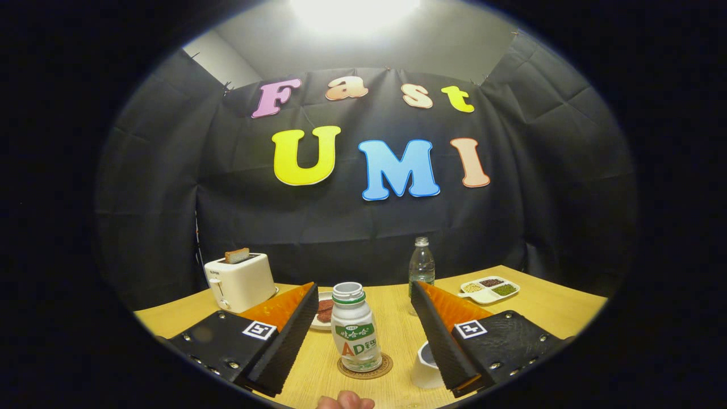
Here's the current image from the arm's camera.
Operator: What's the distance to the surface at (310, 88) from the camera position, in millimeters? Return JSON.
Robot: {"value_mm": 764}
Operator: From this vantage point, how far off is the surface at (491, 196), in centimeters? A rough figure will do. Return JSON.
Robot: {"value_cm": 79}
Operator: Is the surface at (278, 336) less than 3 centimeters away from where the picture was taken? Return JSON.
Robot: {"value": false}
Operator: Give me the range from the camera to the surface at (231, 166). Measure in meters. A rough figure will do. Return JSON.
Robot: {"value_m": 0.68}
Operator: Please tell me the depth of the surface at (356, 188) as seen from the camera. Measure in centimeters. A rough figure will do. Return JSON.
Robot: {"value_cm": 74}
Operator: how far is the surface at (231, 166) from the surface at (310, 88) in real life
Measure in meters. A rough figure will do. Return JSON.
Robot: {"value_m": 0.62}
